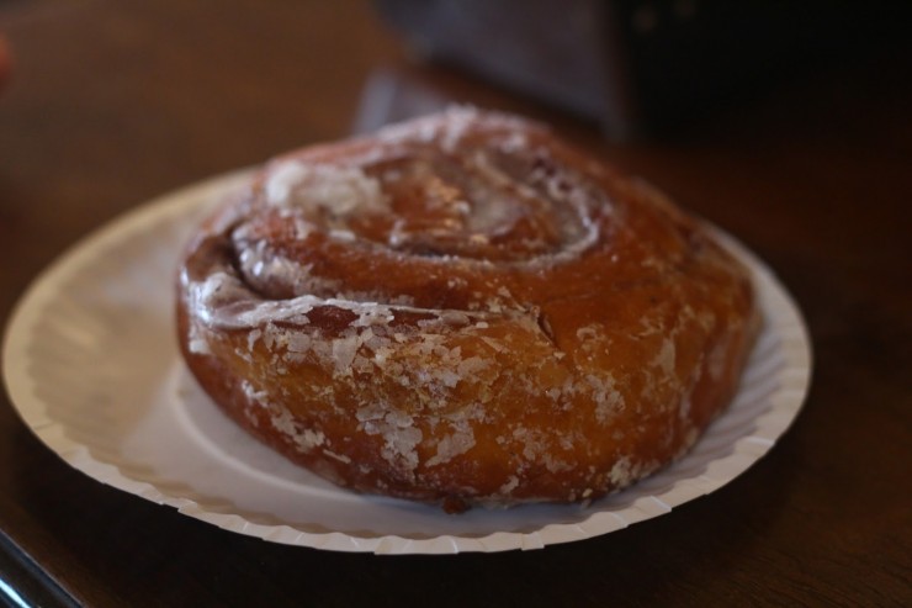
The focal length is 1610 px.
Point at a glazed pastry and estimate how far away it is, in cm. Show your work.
Position in the image: (464, 316)
Opposite edges: (183, 286), (749, 340)
Size in pixels = sqrt((749 - 183)**2 + (340 - 286)**2) = 569 px
Real size ~ 12.2 cm
Depth = focal length * real size / size in pixels = 1610 * 12.2 / 569 = 34.5 cm
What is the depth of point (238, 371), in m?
0.345
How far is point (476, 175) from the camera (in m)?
0.385
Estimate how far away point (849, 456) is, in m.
0.361
